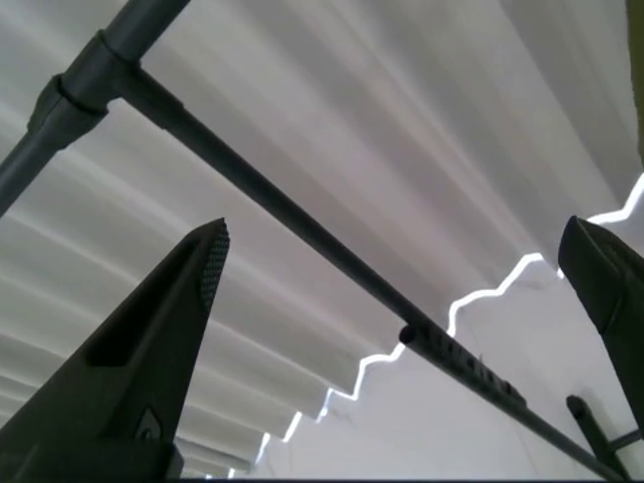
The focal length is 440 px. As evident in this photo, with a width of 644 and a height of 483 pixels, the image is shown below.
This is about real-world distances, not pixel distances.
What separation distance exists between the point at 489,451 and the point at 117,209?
3.451 ft

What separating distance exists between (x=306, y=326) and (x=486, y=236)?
58.9 centimetres

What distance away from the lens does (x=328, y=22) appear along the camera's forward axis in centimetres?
83.8

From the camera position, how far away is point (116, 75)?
280mm

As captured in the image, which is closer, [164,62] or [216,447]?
[164,62]

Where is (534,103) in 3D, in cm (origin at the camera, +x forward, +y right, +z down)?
(97.2, 49.5, -32.0)

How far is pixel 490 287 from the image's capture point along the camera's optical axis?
4.309 feet

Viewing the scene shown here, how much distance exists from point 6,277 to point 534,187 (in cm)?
130.7

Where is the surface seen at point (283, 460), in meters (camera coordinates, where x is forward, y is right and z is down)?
(1.537, -0.130, 0.769)

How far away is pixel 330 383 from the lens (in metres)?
1.461

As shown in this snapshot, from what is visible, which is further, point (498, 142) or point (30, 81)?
point (498, 142)

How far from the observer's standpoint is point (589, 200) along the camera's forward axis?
115.2 centimetres

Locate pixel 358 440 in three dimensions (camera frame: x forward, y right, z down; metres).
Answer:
(1.354, 0.118, 0.623)

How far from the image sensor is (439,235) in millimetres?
1176

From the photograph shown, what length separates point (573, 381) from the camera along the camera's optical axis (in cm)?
99.4

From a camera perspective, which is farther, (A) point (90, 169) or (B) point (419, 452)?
(B) point (419, 452)

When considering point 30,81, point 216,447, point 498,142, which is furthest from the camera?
point 216,447

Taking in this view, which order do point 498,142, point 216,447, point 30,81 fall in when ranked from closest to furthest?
point 30,81
point 498,142
point 216,447

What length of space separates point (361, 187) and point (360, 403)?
30.25 inches

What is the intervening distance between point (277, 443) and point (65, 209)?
109.1 cm

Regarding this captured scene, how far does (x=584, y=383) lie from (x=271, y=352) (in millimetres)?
846

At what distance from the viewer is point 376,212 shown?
3.655 ft

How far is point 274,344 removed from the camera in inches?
52.03
